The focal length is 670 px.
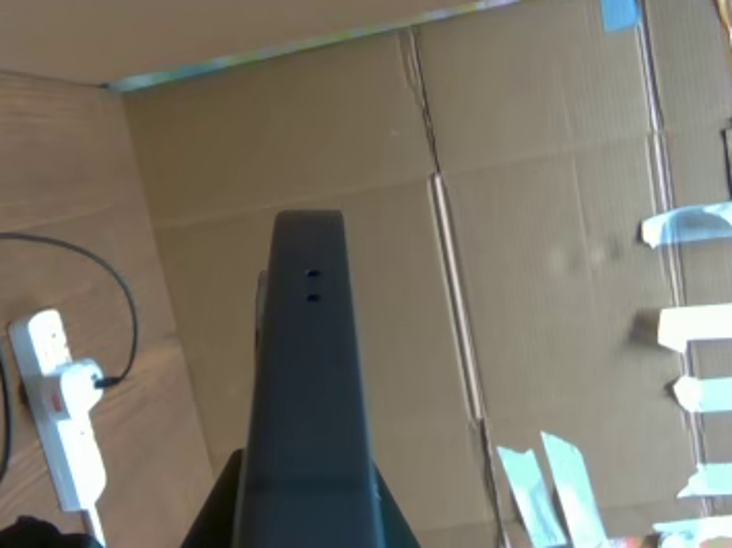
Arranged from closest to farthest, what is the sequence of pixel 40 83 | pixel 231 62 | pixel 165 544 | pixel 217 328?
pixel 40 83 → pixel 165 544 → pixel 231 62 → pixel 217 328

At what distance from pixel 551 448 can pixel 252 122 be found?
668 millimetres

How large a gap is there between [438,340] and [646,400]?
316 millimetres

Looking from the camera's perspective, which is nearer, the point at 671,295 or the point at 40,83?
the point at 40,83

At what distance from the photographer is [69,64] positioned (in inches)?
27.97

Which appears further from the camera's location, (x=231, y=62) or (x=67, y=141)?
(x=231, y=62)

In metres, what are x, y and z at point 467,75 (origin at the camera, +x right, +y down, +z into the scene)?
(0.140, -0.282, 0.949)

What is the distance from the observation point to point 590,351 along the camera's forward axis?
1.018 meters

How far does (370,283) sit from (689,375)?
48.2cm

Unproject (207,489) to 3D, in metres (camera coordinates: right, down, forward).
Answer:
(-0.256, 0.343, 1.066)

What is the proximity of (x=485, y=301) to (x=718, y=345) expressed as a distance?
13.15 inches

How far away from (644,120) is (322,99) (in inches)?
17.71

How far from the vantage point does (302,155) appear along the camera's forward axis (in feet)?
3.241

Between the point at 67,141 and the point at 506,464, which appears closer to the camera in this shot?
the point at 67,141

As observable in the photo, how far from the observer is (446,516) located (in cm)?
108.2

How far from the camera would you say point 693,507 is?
3.464 feet

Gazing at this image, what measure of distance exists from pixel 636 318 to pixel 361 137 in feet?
1.564

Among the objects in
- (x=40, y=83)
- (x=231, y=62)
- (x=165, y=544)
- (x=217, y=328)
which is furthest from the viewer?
(x=217, y=328)

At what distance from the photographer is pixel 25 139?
72.0 cm

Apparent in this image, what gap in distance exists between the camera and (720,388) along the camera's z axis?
1016 mm

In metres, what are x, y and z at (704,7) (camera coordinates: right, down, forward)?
(0.449, -0.357, 0.910)

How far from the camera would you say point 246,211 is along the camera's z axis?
101.1cm

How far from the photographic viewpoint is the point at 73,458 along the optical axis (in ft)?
2.180
